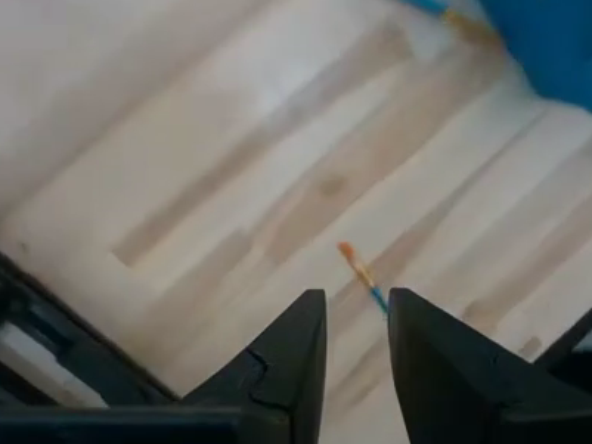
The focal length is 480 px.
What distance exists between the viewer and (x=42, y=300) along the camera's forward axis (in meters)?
0.29

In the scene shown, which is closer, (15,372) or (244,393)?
(244,393)

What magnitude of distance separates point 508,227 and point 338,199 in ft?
0.49

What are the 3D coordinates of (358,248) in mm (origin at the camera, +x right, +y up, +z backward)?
(46, -20, -353)

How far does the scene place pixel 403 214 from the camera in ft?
1.16

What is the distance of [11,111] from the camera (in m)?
0.28

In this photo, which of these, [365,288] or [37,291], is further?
[365,288]

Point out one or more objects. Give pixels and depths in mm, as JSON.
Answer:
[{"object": "orange-tipped brush", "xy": [362, 278], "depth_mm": 360}]

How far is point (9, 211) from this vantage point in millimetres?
292

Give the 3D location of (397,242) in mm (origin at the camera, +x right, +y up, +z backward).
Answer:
(77, -16, -359)

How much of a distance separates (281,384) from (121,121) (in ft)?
0.87

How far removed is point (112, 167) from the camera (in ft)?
0.98

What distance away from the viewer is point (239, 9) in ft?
0.96

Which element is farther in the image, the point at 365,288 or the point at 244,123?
the point at 365,288

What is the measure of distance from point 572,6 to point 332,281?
0.27m

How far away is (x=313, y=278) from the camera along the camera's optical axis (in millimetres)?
351

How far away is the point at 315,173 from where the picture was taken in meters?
0.33

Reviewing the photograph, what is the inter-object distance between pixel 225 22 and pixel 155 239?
14.4cm
